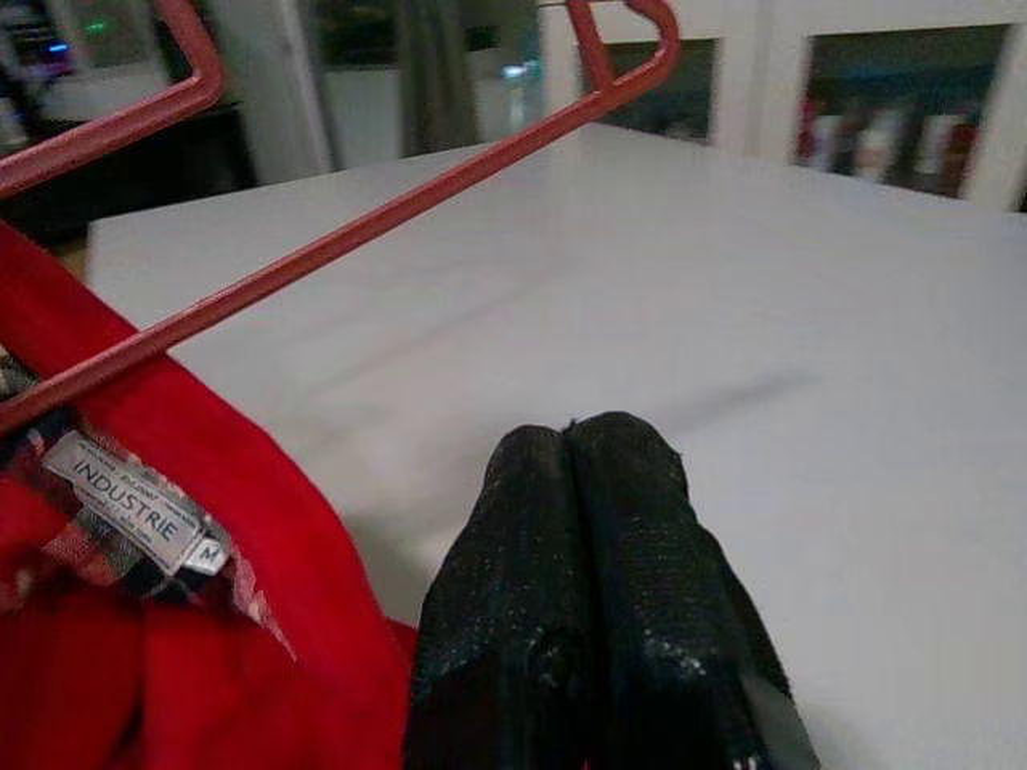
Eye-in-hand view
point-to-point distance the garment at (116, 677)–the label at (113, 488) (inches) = 2
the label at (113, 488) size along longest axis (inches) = 2
